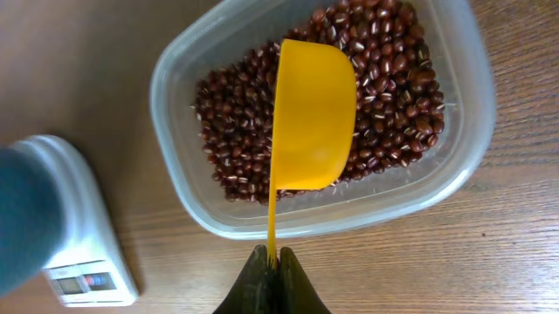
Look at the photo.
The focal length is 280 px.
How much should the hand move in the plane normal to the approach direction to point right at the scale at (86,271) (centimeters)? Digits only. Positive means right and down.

-23.2, 19.7

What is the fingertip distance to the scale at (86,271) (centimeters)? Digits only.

35.2

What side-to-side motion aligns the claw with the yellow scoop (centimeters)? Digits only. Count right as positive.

1.4

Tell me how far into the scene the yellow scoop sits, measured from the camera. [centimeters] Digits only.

10.6

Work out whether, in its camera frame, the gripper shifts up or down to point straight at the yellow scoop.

up

